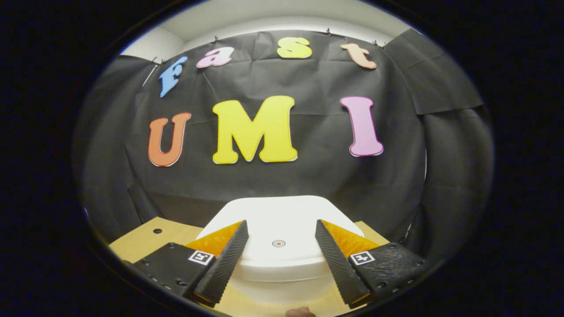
### The spot at pixel (391, 144): more than 20 centimeters from the lens or not?
A: No
B: Yes
B

### At what distance from the camera does the spot at pixel (226, 82) appear?
A: 81 centimeters
B: 52 centimeters
B

### If you measured straight from the spot at pixel (287, 64) to the spot at pixel (226, 82) with a ruler, what would you get?
A: 19 centimeters
B: 31 centimeters
C: 7 centimeters
D: 12 centimeters
B

### Let me know the depth of the spot at pixel (318, 182).
A: 24 centimeters
B: 54 centimeters
C: 36 centimeters
B

### Q: distance between the spot at pixel (391, 144) and the spot at pixel (318, 182)?
A: 10 centimeters
B: 41 centimeters
C: 20 centimeters
B

### Quick check: how far is the spot at pixel (172, 103) from the spot at pixel (218, 153)?
A: 21 centimeters
B: 220 centimeters
C: 101 centimeters
D: 47 centimeters
D

### I need to know: is the spot at pixel (233, 149) over 90 centimeters from the camera?
A: No
B: Yes
A

### What's the range from the camera to the spot at pixel (287, 64)?
A: 53 centimeters
B: 194 centimeters
C: 101 centimeters
D: 372 centimeters
A

